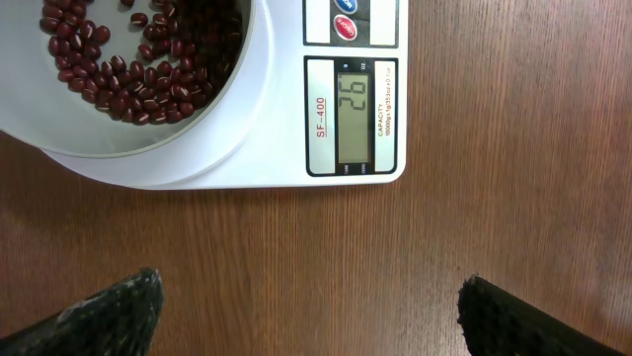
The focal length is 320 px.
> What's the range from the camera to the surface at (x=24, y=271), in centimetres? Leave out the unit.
21.1
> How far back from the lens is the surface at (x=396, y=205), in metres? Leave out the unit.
0.217
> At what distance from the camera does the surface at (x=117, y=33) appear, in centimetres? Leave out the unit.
15.2
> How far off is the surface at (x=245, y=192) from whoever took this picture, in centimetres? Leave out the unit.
21.1
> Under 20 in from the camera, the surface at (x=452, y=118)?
Yep
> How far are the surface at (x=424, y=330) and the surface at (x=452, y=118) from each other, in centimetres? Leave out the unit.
15.1
